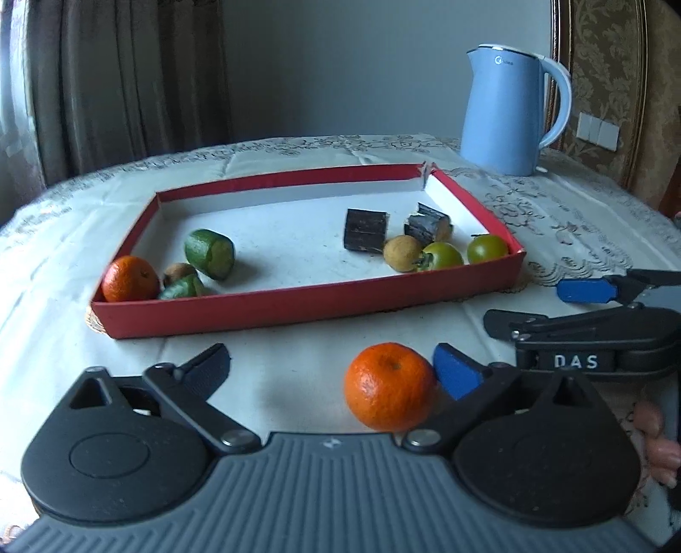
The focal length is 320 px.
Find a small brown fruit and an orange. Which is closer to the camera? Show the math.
Small brown fruit: at (400, 252), depth ≈ 23.0 cm
Orange: at (391, 383), depth ≈ 13.1 cm
Compare the depths: 13.1 < 23.0
Closer to the camera: orange
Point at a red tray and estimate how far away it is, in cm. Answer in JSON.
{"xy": [294, 271], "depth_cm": 24.3}
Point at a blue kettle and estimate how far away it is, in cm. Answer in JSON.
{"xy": [502, 139], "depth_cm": 45.0}
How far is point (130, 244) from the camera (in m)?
0.232
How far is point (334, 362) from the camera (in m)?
0.176
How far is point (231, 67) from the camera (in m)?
1.057
